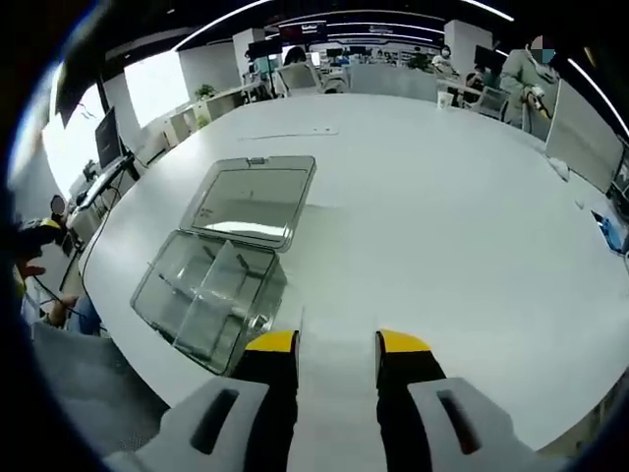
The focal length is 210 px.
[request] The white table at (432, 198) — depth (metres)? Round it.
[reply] 0.28 metres
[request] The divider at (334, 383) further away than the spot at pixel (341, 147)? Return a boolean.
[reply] false
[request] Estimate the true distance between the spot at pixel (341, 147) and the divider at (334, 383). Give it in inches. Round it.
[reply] 16 inches
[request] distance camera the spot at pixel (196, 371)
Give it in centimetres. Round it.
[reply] 14 centimetres
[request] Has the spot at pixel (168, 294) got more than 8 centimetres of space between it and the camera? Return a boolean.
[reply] true
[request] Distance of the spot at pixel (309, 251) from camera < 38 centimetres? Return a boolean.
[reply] true
